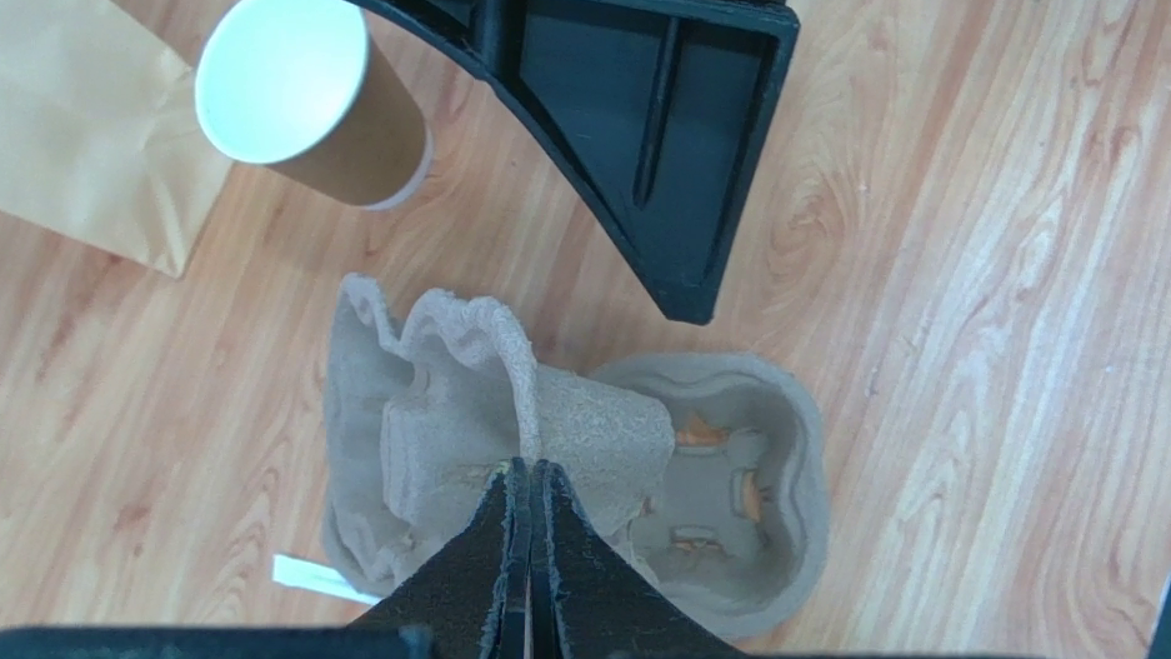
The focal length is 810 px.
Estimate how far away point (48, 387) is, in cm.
49.5
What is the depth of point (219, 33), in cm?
36.8
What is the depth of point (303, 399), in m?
0.43
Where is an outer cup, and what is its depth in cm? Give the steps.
Location: (306, 108)
Edges: (214, 30), (427, 170)
Span in pixels = √((427 - 214)² + (170 - 30)²) = 255 px
True span ≈ 11.6 cm
Depth = focal length × true span / span in pixels = 810 × 11.6 / 255 = 36.8 cm
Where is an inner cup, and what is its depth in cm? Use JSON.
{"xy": [284, 58], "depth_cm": 35.8}
